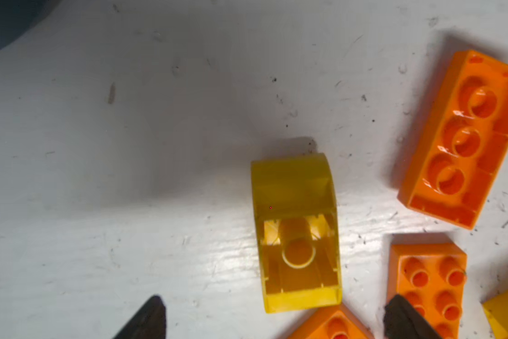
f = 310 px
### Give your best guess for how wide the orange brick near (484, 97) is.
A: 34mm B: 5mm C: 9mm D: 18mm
A

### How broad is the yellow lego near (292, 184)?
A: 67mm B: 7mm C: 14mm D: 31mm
D

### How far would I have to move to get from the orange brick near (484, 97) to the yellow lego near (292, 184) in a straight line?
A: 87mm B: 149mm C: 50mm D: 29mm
A

